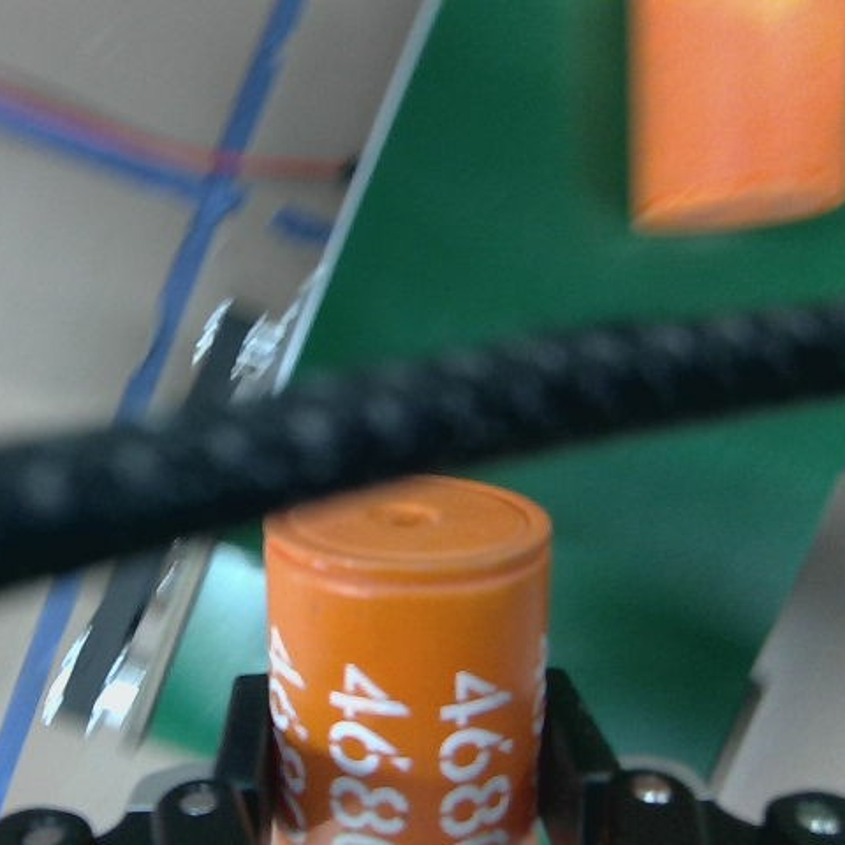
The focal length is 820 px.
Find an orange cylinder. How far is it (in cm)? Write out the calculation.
Position in the image: (409, 585)
Edges: (271, 661), (543, 661)
Size in pixels = 543 - 271 = 272 px
Physical size: about 4.0 cm
Distance = focal length * physical size / size in pixels = 820 * 4.0 / 272 = 12.1 cm
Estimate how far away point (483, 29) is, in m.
0.209
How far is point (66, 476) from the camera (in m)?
0.160
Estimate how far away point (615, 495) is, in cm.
21.8
